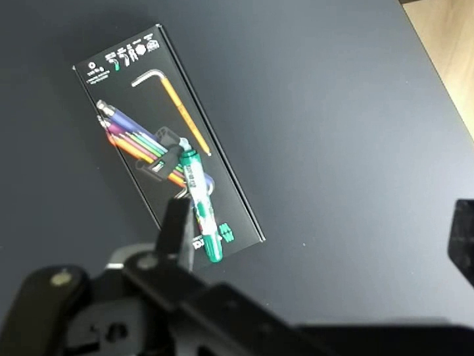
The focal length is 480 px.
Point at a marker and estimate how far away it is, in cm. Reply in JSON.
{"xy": [189, 158], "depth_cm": 46.6}
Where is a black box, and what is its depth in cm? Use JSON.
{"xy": [133, 79], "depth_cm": 46.5}
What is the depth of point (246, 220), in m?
0.50
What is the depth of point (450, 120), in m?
0.51
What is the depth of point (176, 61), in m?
0.46
